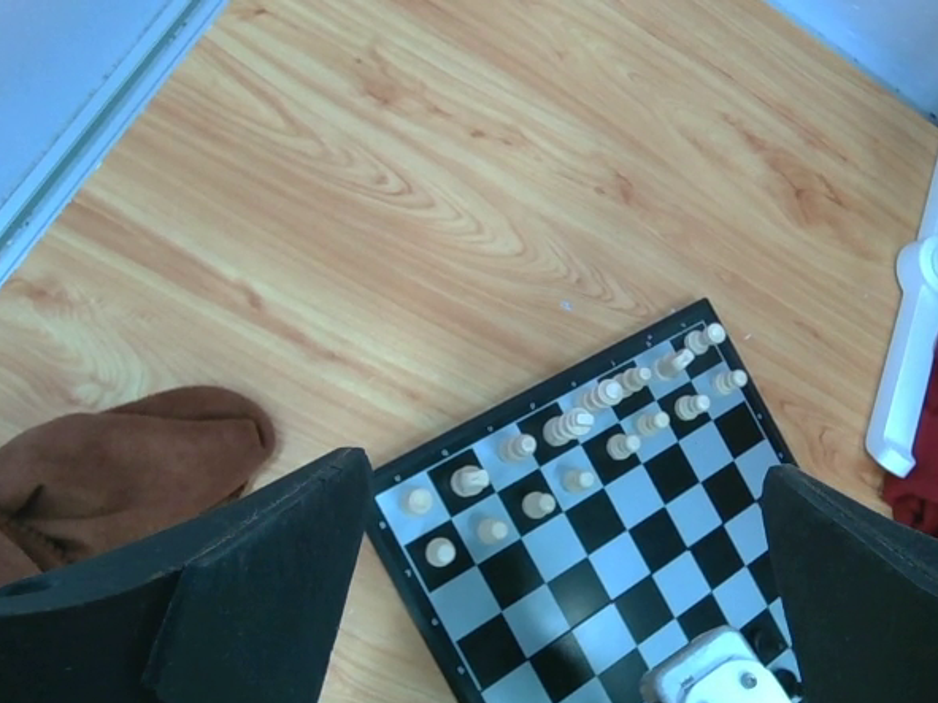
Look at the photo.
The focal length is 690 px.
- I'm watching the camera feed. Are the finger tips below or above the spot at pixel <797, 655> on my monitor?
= above
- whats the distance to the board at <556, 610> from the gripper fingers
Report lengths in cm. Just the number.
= 29.1
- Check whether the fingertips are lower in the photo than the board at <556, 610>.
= no
